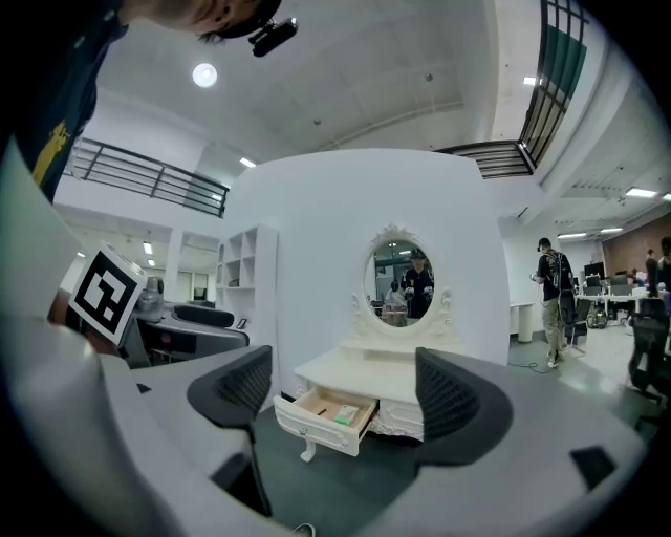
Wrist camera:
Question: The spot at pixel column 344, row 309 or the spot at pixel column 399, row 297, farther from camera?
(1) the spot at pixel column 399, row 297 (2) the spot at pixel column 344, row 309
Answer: (2) the spot at pixel column 344, row 309

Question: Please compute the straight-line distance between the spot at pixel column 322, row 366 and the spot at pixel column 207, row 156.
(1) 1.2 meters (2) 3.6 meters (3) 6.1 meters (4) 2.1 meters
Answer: (3) 6.1 meters

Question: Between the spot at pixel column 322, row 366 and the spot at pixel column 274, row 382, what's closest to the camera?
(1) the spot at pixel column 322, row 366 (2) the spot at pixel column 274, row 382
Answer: (1) the spot at pixel column 322, row 366

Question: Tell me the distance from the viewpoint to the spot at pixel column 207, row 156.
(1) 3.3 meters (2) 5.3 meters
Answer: (1) 3.3 meters

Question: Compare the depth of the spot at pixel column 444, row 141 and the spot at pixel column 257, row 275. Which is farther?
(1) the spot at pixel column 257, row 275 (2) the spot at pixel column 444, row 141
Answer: (2) the spot at pixel column 444, row 141

